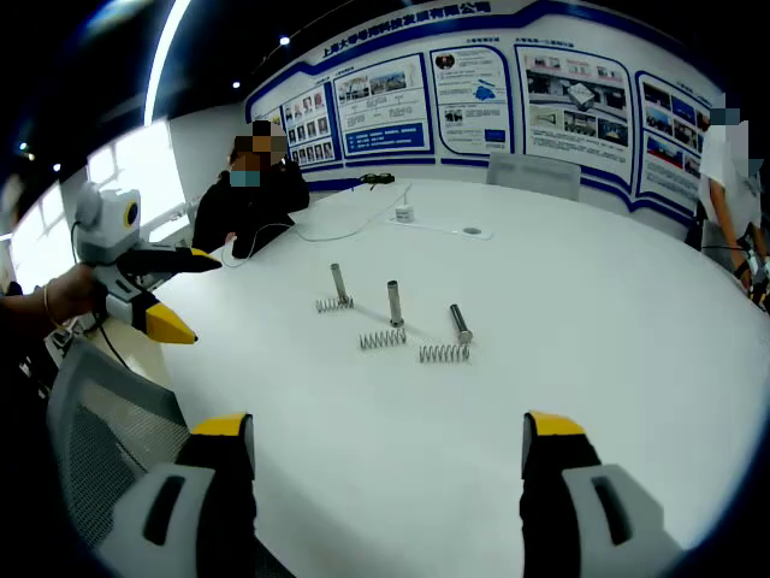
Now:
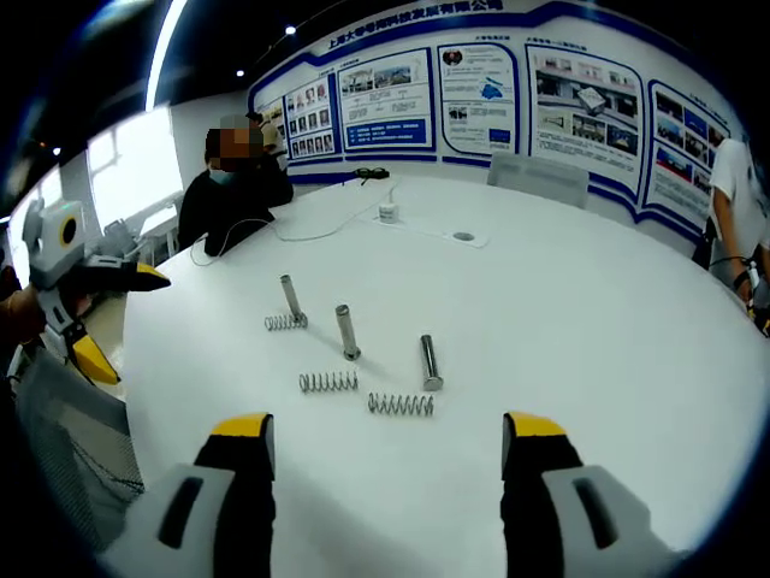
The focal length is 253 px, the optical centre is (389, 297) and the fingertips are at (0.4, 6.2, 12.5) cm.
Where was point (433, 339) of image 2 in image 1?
[459, 308]
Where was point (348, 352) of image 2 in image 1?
[394, 320]
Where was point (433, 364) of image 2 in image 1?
[462, 324]
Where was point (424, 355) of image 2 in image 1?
[454, 318]
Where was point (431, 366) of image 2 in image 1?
[461, 326]
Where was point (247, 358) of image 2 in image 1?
[303, 335]
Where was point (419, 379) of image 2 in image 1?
[453, 336]
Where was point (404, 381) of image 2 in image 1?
[442, 337]
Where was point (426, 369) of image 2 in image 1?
[457, 328]
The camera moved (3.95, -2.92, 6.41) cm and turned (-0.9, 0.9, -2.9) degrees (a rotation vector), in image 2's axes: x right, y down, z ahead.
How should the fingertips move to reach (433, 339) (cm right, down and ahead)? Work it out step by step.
Match in image 1: (459, 308)
Lens distortion: small
Corrected for the turn = (459, 308) rotated by (0.9, -0.9, 2.9) degrees = (454, 307)
Shift in y = 307 - 339 = -32 px
Pixels from centre = 307 - 297 = 10 px
Depth = (focal length * move down - pixels from centre * move ahead) / shift = (253 * (-2.92) - 10 * 6.41) / (-32) = (-738.76 - 64.1) / (-32) = -802.86 / (-32) = 25.1 cm
Right of the camera = (x - centre x) * depth / focal length = (433 - 389) * 25.1 / 253 = 4.4 cm
Down from the camera = (y - centre y) * depth / focal length = (339 - 297) * 25.1 / 253 = 4.2 cm
From the fingertips = (right, down, depth) - fingertips = (4.4, 4.2, 25.1) - (0.4, 6.2, 12.5) = (4.0, -2.0, 12.6) cm
Between the fingers? no
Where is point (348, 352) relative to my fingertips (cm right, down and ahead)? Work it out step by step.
Match in image 1: (394, 320)
Lens distortion: small
Corrected for the turn = (394, 320) rotated by (0.9, -0.9, 2.9) degrees = (389, 316)
Shift in x = 389 - 348 = 41 px
Pixels from centre = 389 - 389 = 0 px
Depth = (focal length * move right - pixels from centre * move ahead) / shift = (253 * 3.95 - 0 * 6.41) / 41 = (999.35 - 0) / 41 = 999.35 / 41 = 24.4 cm
Right of the camera ≈ -4.1 cm
Down from the camera ≈ 5.4 cm
From the fingertips = (right, down, depth) - fingertips = (-4.1, 5.4, 24.4) - (0.4, 6.2, 12.5) = (-4.5, -0.8, 11.9) cm
Between the fingers? no
